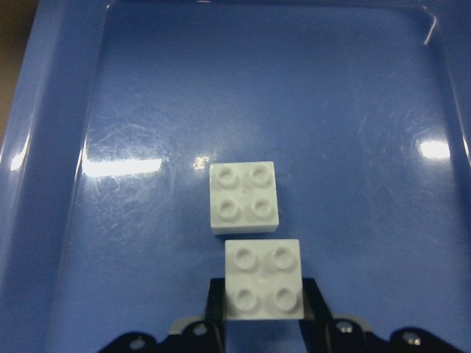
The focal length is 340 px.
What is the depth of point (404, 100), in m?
0.203
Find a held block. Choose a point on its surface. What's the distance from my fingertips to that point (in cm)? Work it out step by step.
Where the fingertips would meet: pixel (262, 302), depth ~ 16.0 cm
Held block: pixel (263, 279), depth ~ 14.4 cm
Forward = object depth - fingertip depth = 14.4 - 16.0 = -1.6 cm
Right of the fingertips ~ -0.1 cm
Down from the fingertips ~ -1.5 cm
Distance = sqrt(forward**2 + right**2 + down**2) = sqrt((-1.6)**2 + (-0.1)**2 + (-1.5)**2) = 2.2 cm
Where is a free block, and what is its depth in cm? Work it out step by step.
Pixel: (243, 198)
Edge pixels: (210, 196), (276, 196)
Span in pixels = 276 - 210 = 66 px
Actual span ~ 3.1 cm
Distance = focal length * actual span / span in pixels = 340 * 3.1 / 66 = 16.0 cm
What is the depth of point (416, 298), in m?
0.166
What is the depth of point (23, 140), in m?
0.160
